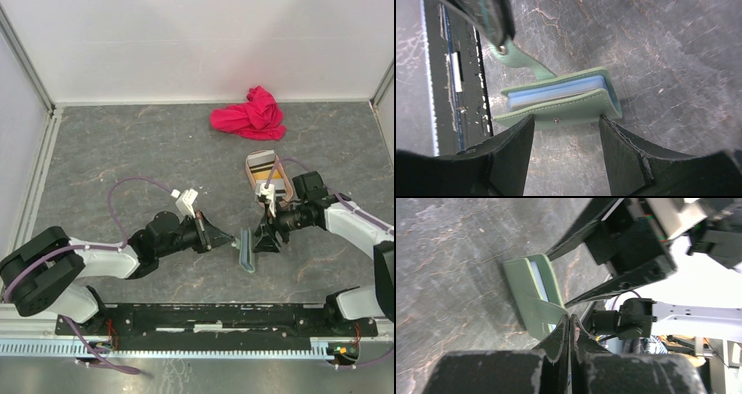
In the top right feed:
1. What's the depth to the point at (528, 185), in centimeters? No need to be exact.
23 centimeters.
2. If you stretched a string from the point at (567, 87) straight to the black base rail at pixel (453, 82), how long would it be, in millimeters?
243 millimeters.
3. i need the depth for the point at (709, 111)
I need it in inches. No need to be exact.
6 inches.
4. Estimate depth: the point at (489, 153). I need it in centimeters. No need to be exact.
7 centimeters.
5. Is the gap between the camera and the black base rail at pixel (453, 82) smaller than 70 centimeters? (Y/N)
Y.
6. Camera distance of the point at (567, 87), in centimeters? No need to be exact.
14 centimeters.
